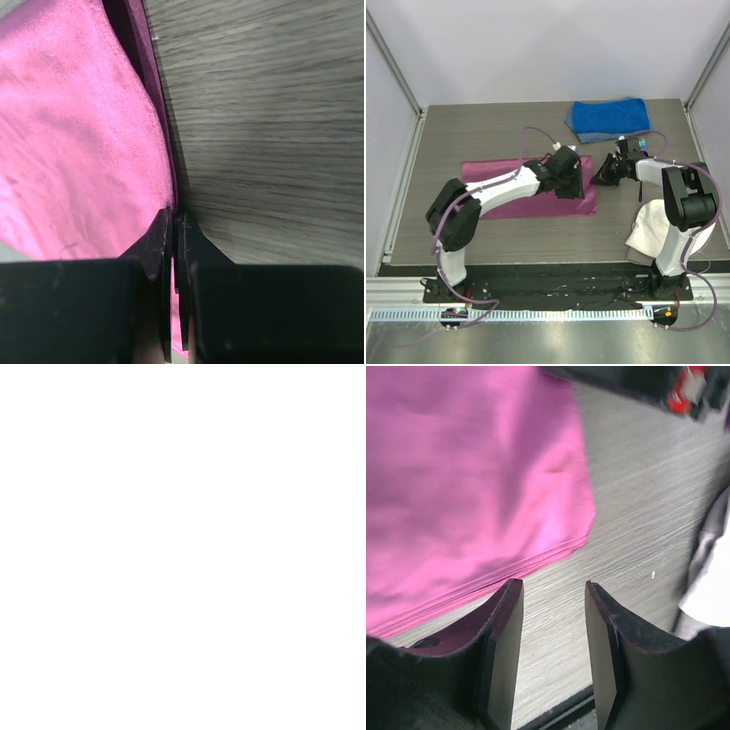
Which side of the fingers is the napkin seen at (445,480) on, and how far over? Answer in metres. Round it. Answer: 0.07 m to the left
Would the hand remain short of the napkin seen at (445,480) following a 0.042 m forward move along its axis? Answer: yes
